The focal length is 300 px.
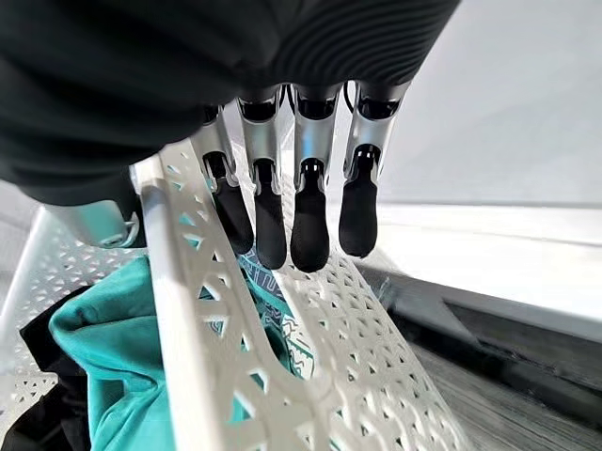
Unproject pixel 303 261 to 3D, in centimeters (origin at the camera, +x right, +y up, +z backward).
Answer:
(0.6, -0.8, -10.9)

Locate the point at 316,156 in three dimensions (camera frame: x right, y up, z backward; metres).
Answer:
(0.012, 0.033, -0.119)

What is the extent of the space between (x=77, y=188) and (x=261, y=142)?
70 mm

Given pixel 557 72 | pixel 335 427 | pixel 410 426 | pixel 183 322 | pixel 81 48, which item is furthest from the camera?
pixel 557 72

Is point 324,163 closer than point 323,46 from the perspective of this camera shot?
No

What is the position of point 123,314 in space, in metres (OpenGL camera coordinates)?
(-0.088, -0.041, -0.161)

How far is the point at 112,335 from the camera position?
14.8 cm

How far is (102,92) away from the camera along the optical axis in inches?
1.93

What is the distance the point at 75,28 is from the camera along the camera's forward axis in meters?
0.040

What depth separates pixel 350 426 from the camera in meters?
0.091

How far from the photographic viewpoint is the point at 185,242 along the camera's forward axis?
77 mm

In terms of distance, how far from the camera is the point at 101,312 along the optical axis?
0.516 ft

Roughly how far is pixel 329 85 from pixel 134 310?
0.150 m

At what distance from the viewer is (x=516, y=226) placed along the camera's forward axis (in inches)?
5.47

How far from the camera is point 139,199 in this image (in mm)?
84

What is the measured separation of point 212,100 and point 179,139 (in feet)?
0.040

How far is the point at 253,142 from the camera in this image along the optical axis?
0.118m

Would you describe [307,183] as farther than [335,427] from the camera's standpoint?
Yes

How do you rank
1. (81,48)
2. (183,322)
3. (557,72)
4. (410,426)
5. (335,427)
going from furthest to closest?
(557,72) → (410,426) → (335,427) → (183,322) → (81,48)

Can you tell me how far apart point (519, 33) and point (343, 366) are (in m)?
0.244

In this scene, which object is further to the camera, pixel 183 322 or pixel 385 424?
pixel 385 424

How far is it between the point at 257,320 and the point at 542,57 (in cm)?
22.6
